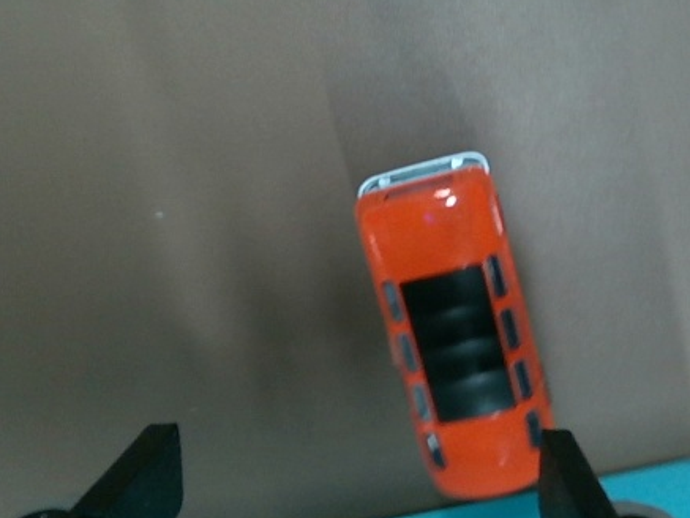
**Question:** Say the depth of the bus located at (450, 335). Measure in millimeters. Leave out the unit.
**Answer:** 200

**Question:** What's the distance between pixel (119, 5) and pixel (417, 504)? Measure in millimeters. Leave out the unit.
**Answer:** 246

**Question:** What's the camera's distance to pixel (630, 218)? Measure in millimeters. Leave out the unit.
**Answer:** 237

**Question:** Please determine how far apart pixel (630, 218) and the bus located at (450, 335) are. Measure in millimeters. Leave out the unit.
**Answer:** 98

**Question:** Need depth of pixel (659, 174) from the camera. Measure in millimeters. Leave out the unit.
**Answer:** 231

**Question:** Does pixel (635, 123) fall at a range of less than 410 mm from the camera? (Y/N)
**Answer:** Y

**Question:** How far does pixel (482, 390) lie from the point of view of this shot? Measure in millimeters. Leave out the unit.
**Answer:** 202

**Question:** What depth does the camera see pixel (119, 5) at? Measure in millimeters. Leave out the unit.
**Answer:** 248

